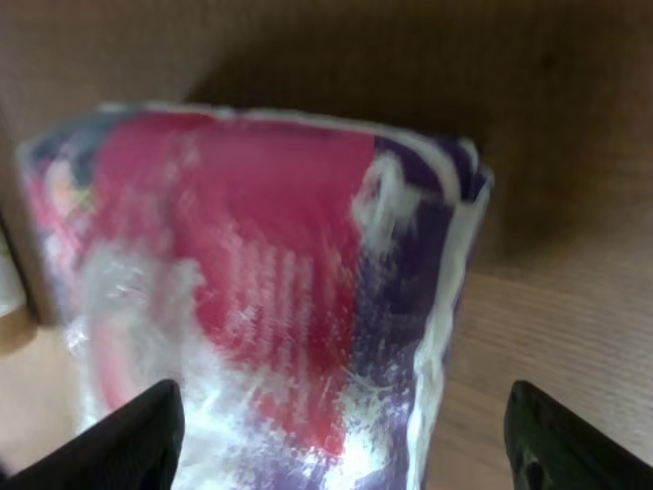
[request] Which one's nearer, the spot at pixel <486, 372> or the spot at pixel <599, 76>?
[reply] the spot at pixel <599, 76>
[request] What's the z-distance of the spot at pixel <646, 21> from the camera?
[reply] around 3.3 in
[request] Camera distance of the spot at pixel <249, 325>?
[reply] around 3.7 in
[request] how far is it the spot at pixel <139, 456> to the spot at pixel <486, 372>
[reply] around 3.7 in
[request] Range to the spot at pixel <344, 136>?
[reply] around 3.3 in
[request] Depth reading at the spot at pixel <139, 456>?
[reply] around 3.1 in
[request] How far off is the spot at pixel <606, 287> from whoever took this picture?
[reply] around 4.0 in
